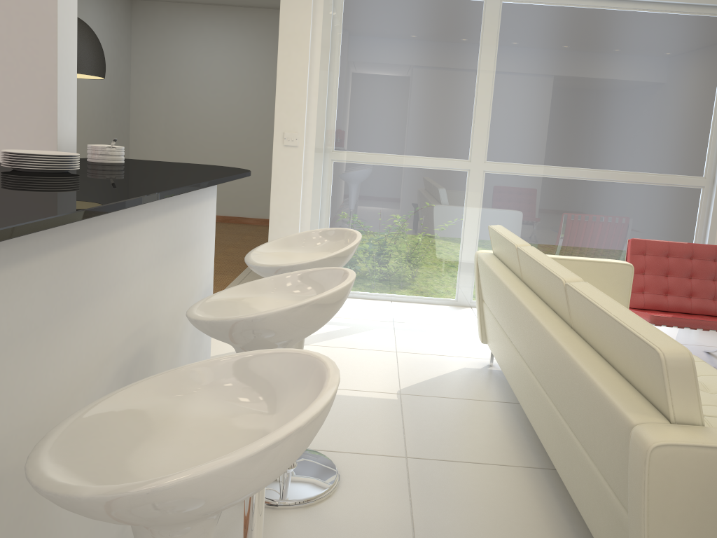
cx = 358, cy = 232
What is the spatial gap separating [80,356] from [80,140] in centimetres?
722

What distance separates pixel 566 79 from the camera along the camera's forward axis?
5154mm

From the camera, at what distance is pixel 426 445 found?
9.41ft

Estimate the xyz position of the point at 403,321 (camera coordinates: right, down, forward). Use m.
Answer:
(0.35, 0.70, 4.86)

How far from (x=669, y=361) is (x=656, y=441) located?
0.19m

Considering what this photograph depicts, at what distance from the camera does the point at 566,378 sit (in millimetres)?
2063

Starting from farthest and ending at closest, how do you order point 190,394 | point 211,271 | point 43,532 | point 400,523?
point 211,271 > point 400,523 > point 43,532 > point 190,394

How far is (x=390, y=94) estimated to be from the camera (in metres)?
5.21

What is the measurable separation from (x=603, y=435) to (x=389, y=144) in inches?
149

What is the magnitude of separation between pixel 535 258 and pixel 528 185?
2719mm

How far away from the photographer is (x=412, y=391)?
11.4 feet

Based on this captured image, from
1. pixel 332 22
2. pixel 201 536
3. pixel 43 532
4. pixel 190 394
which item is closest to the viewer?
pixel 201 536

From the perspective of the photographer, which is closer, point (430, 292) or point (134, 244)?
point (134, 244)

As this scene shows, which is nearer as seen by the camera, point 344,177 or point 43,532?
point 43,532

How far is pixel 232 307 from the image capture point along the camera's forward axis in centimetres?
169

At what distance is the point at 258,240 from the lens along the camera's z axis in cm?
811

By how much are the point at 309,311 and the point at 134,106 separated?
8724mm

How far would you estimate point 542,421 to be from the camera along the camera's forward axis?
2.54 meters

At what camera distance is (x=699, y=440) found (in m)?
1.42

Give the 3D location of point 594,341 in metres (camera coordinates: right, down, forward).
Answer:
(0.77, 0.36, 2.03)

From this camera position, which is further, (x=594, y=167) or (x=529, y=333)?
(x=594, y=167)

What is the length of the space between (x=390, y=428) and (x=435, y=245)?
2.57m

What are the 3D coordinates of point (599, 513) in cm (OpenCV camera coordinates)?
(73, 85, 189)
